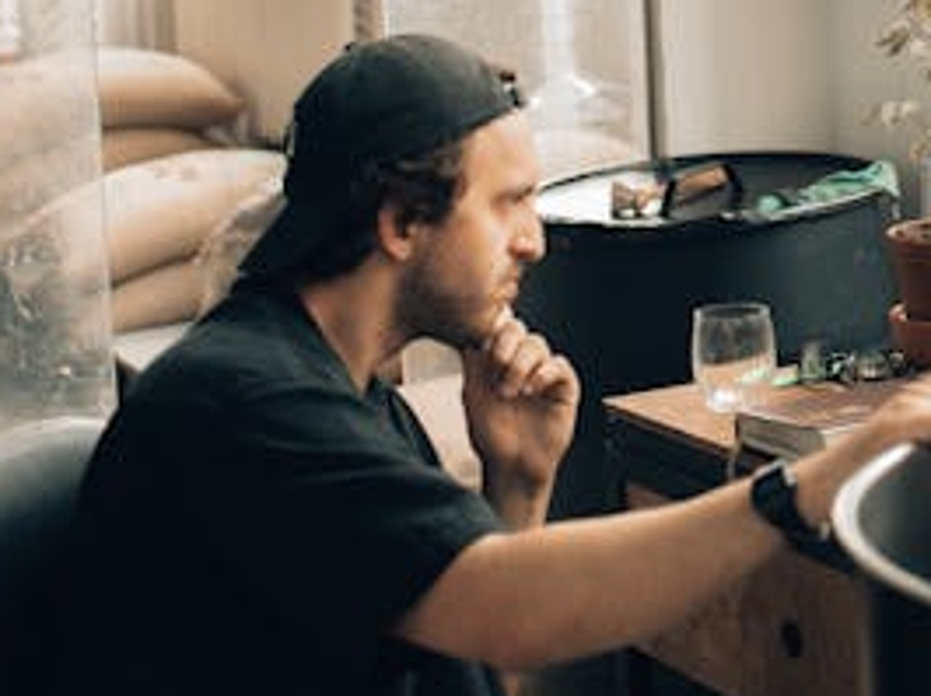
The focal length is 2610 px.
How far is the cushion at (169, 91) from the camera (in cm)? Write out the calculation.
Edges: (95, 88), (236, 94)
Real span ~ 32.4 cm
Span in the image = sqrt((236 - 95)**2 + (94 - 88)**2) = 141 px
Distance = focal length * real span / span in the image = 2610 * 32.4 / 141 = 599.7 cm
